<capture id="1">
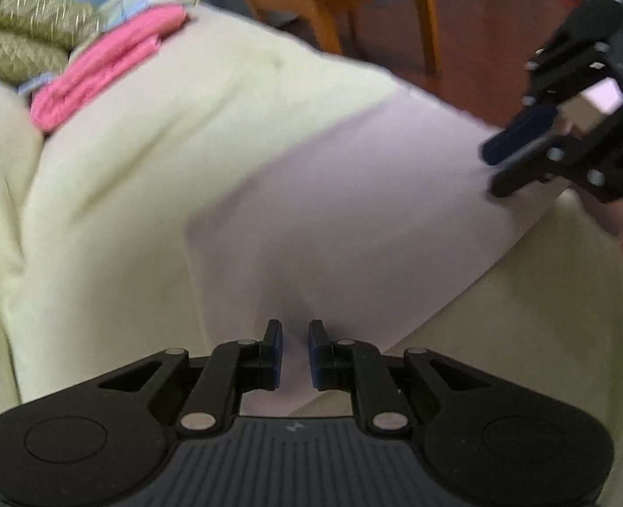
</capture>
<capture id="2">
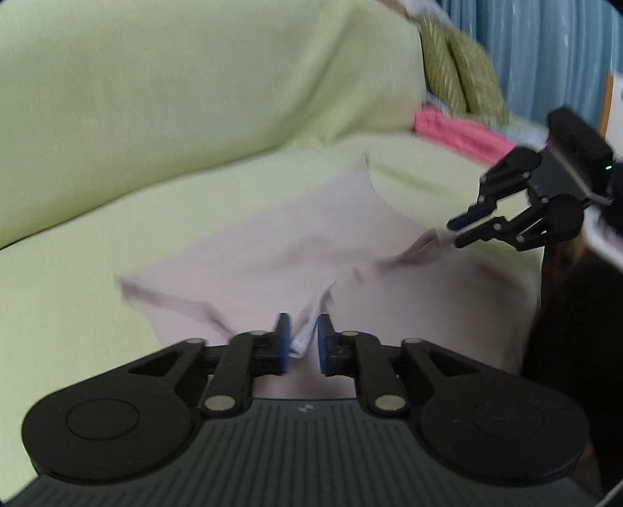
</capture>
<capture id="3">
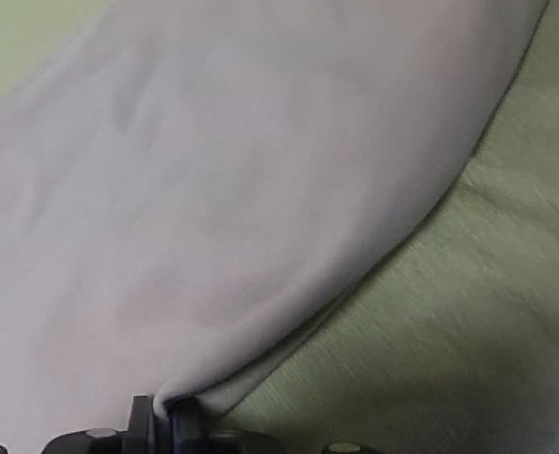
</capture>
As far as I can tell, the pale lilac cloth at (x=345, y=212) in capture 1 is 21.7 cm from the camera.
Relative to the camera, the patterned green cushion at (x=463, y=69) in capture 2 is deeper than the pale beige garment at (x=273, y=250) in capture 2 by 40.5 cm.
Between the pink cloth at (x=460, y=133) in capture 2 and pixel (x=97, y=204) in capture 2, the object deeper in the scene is the pink cloth at (x=460, y=133) in capture 2.
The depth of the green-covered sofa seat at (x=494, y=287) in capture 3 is 16.0 cm.
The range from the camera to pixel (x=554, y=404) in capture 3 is 13.5 cm.
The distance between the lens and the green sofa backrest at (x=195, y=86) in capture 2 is 42.1 cm.
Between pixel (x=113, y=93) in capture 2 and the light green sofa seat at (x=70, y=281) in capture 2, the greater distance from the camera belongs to pixel (x=113, y=93) in capture 2.
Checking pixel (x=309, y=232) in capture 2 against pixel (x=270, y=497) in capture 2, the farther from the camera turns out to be pixel (x=309, y=232) in capture 2.
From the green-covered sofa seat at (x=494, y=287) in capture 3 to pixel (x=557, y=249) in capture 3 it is 2.8 cm.
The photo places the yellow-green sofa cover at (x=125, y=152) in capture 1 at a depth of 35.6 cm.
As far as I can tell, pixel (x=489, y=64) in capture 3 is 19.6 cm from the camera.
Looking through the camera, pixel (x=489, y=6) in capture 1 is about 101.2 cm away.
